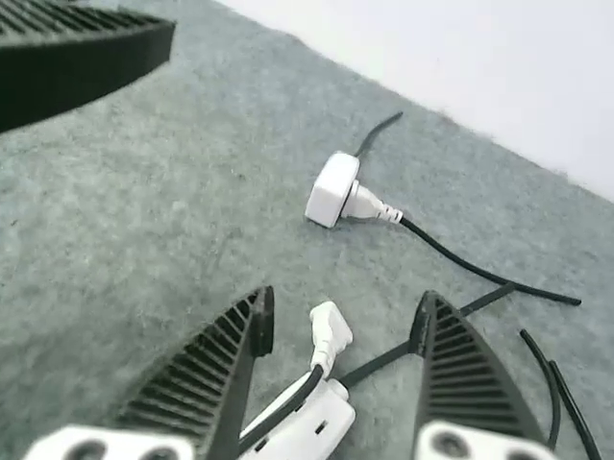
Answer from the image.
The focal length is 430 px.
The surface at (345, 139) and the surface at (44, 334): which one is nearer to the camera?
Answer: The surface at (44, 334).
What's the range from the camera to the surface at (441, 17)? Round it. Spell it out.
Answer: Fifteen inches.
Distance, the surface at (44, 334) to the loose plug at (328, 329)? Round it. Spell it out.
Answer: Five inches.
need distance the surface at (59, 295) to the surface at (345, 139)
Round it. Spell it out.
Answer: Nine inches.
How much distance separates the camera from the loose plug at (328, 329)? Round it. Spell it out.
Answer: Eight inches.
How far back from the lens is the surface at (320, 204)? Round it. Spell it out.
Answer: Ten inches.
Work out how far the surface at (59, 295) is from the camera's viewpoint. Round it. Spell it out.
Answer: Eight inches.
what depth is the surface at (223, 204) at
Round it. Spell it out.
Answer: Eleven inches.
